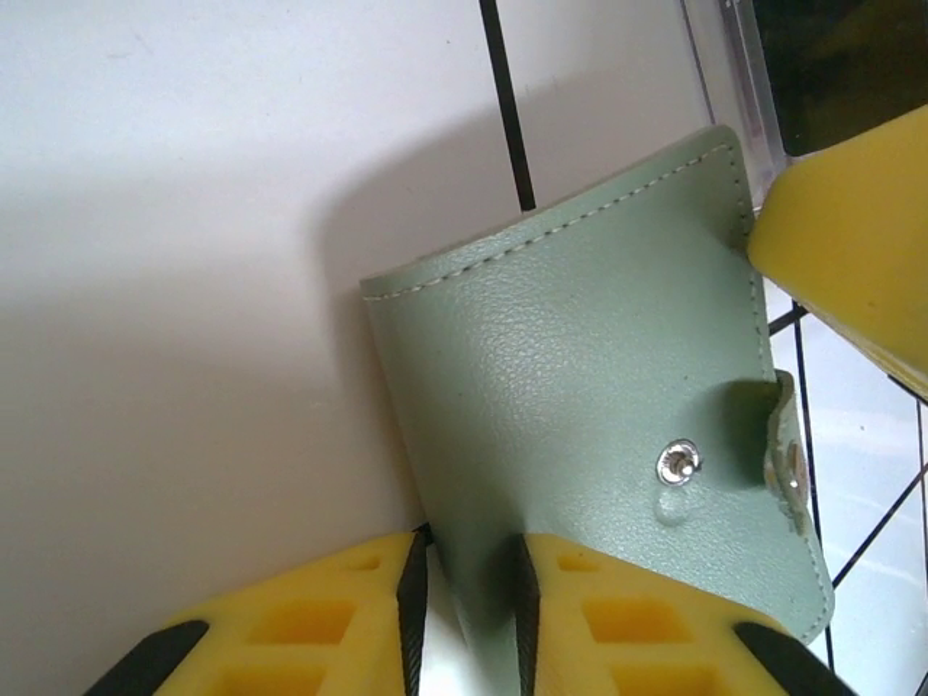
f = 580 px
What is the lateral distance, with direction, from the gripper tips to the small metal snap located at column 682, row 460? right 3.8 cm
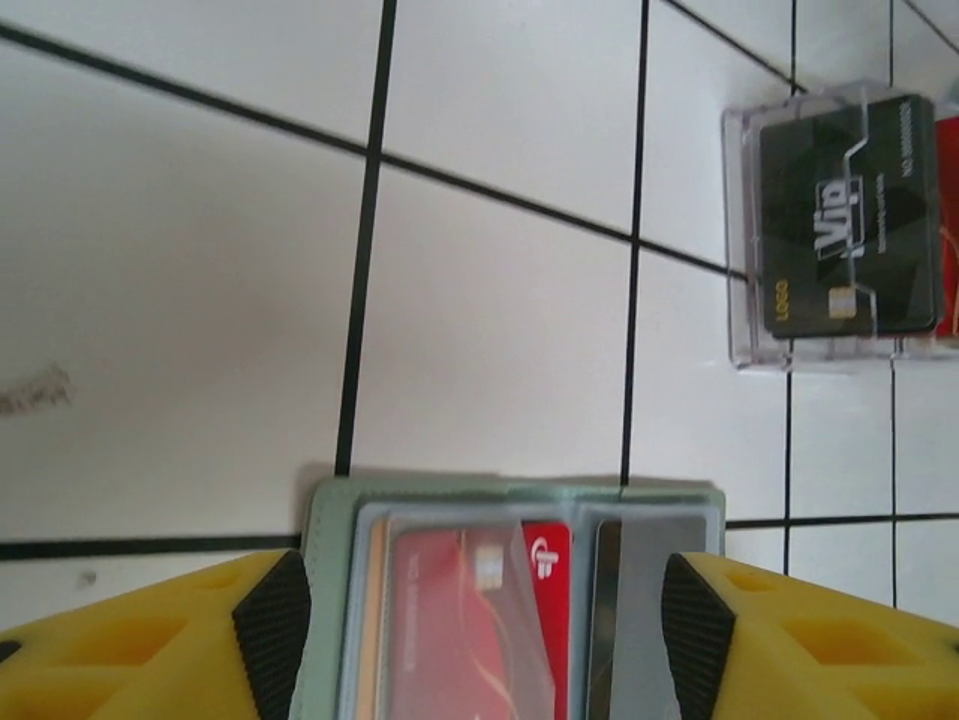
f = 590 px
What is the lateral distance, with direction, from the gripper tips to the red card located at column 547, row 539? right 1.8 cm
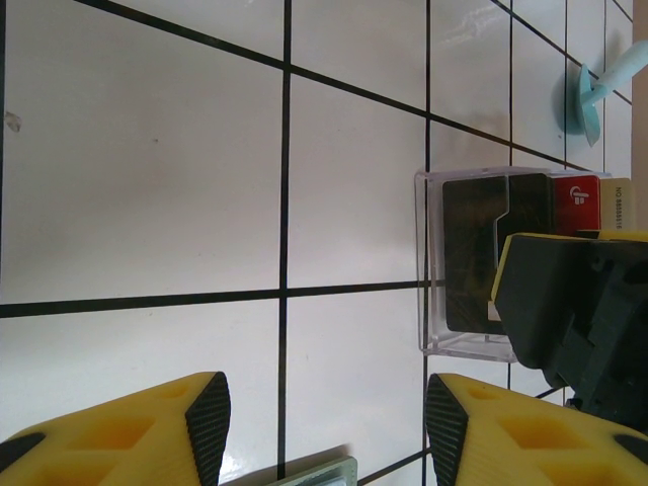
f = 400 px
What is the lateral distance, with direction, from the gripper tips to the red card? right 13.5 cm
